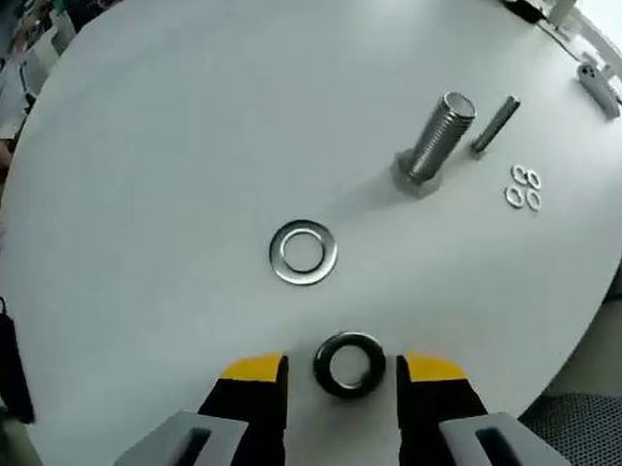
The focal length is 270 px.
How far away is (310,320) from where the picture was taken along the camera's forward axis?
0.432 feet

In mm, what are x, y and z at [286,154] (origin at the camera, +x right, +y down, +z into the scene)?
(-16, -50, 165)

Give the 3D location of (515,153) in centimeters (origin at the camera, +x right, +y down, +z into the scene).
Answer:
(17.3, -7.1, 17.0)

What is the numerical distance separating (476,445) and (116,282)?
0.20 metres

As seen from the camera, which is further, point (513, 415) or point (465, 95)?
point (465, 95)

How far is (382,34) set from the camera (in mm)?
224

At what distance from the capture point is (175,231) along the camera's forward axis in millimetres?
149

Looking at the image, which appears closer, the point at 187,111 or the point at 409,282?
the point at 409,282

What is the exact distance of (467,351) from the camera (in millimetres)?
122

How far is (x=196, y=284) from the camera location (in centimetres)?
13.9

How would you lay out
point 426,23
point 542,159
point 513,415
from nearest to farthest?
point 513,415, point 542,159, point 426,23

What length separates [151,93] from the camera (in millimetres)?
197

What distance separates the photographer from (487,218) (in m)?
0.15

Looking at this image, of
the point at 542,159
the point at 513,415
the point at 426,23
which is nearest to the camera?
the point at 513,415

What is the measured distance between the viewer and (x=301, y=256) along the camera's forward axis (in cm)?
14.3

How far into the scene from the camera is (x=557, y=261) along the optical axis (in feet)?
0.45

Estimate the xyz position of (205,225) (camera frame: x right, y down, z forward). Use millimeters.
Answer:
(-63, -5, 150)

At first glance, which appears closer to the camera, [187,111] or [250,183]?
[250,183]

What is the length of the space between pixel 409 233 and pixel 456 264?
0.04 metres

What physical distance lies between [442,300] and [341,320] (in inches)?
2.32

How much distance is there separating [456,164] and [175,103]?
9.13 inches

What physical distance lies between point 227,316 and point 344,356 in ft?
0.21

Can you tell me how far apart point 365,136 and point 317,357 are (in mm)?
141
